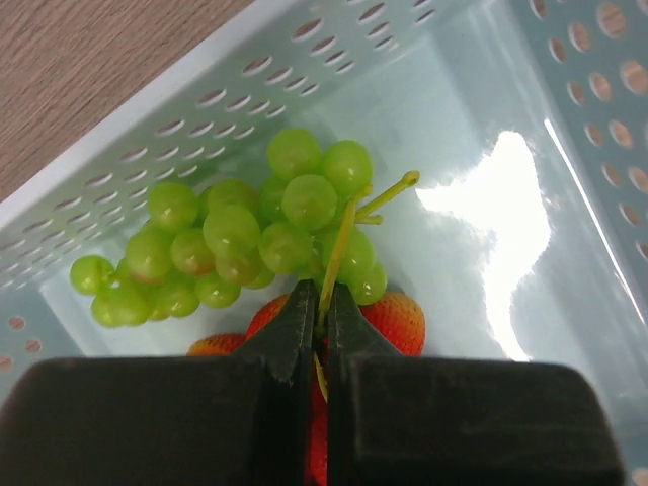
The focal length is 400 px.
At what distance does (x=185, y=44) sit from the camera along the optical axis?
6.53 inches

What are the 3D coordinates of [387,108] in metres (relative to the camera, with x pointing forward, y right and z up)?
(0.154, 0.025, 0.053)

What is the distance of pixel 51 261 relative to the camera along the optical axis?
182 mm

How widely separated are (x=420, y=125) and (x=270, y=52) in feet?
0.251

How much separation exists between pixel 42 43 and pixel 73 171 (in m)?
0.129

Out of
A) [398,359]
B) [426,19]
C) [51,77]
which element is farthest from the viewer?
[51,77]

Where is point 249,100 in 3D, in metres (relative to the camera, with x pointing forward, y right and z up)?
(0.119, -0.022, 0.043)

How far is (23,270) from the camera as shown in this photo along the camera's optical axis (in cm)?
17.1

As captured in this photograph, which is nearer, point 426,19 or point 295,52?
point 295,52

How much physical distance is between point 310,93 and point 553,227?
10.6cm

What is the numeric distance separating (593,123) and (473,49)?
1.92 inches

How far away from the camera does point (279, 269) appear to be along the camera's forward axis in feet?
0.438

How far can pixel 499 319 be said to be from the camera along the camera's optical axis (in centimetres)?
16.8

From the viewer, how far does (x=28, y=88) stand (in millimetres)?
190

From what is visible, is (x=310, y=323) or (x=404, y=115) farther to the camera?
(x=404, y=115)

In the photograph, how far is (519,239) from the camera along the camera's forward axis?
0.158 m

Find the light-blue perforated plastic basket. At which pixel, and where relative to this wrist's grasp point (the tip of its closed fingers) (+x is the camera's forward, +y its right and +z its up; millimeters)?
(203, 111), offset (-40, -31, 54)

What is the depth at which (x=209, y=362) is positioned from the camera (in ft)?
0.112
